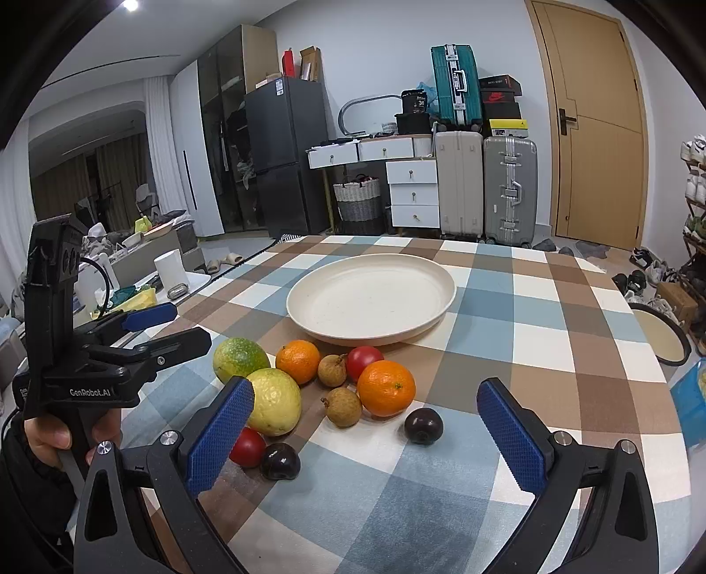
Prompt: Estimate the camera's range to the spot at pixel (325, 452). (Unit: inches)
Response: Somewhere near 6.9 in.

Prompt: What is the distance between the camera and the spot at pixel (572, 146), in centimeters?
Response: Around 146.1 cm.

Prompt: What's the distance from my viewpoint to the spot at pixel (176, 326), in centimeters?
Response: Somewhere near 36.6 cm.

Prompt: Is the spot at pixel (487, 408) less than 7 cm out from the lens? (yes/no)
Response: no

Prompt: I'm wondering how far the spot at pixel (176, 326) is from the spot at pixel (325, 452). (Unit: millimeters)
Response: roughly 347 mm

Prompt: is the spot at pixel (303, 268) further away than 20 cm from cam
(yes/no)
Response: yes

